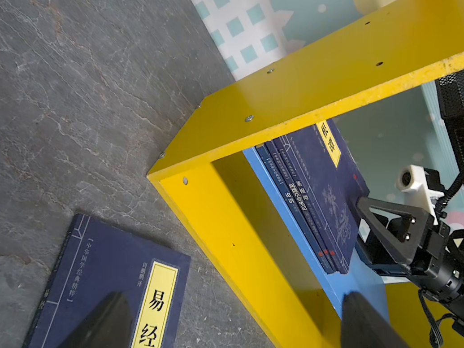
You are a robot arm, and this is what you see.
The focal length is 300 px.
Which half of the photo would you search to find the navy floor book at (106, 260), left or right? left
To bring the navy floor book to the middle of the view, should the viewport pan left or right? left
